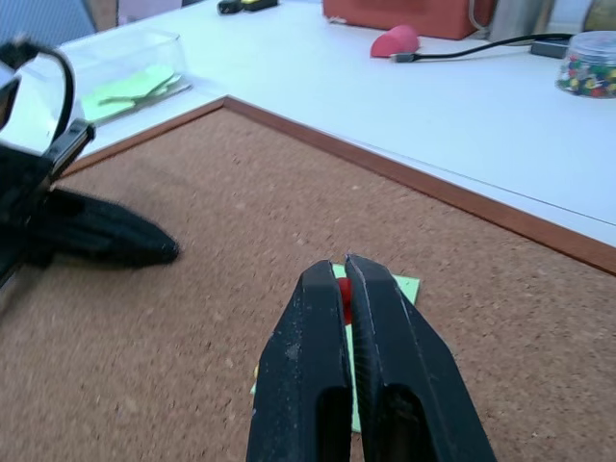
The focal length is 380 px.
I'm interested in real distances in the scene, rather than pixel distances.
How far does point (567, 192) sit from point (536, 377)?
0.151m

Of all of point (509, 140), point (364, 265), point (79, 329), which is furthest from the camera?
point (509, 140)

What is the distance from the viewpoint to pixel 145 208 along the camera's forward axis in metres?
0.256

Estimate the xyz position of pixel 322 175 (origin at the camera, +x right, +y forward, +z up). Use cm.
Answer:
(1.3, 26.3, 4.0)

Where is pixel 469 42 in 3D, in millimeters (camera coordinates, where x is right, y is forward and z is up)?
(210, 474, 242)

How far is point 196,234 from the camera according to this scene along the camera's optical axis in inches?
9.01

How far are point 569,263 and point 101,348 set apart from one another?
8.93 inches

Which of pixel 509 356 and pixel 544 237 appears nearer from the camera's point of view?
pixel 509 356

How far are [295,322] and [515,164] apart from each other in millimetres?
258

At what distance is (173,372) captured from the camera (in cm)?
16.1

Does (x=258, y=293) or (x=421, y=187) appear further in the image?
(x=421, y=187)

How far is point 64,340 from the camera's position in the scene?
18.0cm

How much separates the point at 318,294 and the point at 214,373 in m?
0.102

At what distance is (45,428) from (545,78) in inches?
18.51

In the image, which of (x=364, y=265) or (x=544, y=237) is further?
(x=544, y=237)

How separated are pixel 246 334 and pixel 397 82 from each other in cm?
33.2

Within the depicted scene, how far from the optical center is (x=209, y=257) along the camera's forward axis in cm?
21.3

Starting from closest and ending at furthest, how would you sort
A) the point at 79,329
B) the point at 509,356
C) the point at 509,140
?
the point at 509,356 → the point at 79,329 → the point at 509,140

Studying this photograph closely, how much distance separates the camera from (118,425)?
0.146 metres

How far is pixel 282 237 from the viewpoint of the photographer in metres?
0.219

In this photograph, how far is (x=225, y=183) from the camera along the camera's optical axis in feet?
0.882

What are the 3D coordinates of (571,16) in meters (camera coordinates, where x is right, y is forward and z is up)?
(0.323, 0.452, 0.262)

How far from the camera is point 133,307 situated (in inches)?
7.49
